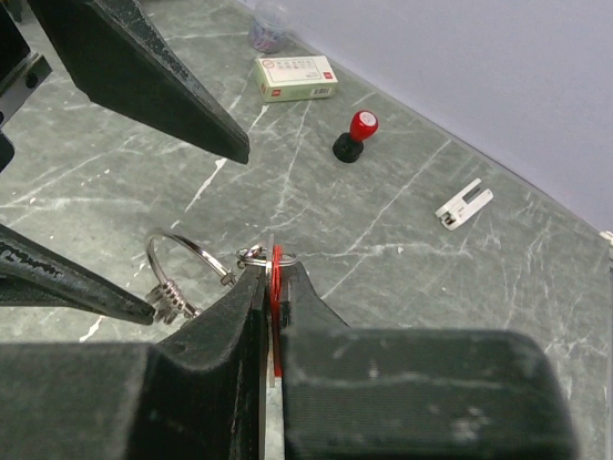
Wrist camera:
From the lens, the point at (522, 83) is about sixty-four centimetres away.
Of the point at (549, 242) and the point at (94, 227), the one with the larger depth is the point at (549, 242).
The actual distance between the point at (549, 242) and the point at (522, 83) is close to twenty-five centimetres.
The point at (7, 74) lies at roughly sixteen centimetres from the camera.
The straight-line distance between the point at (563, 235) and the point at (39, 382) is eighty-one centimetres.
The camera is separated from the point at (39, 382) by three centimetres.
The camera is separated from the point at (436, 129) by seventy-two centimetres.
